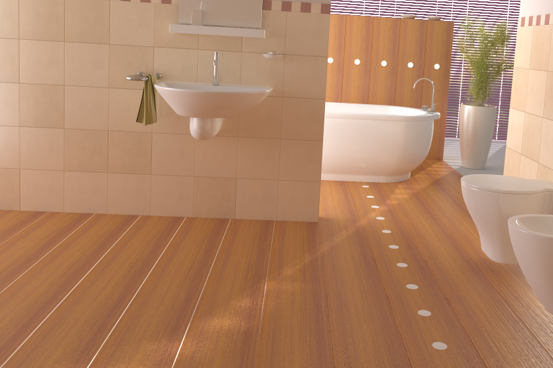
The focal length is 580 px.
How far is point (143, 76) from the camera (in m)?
3.40
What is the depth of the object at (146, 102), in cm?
343.6
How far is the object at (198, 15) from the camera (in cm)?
348.5
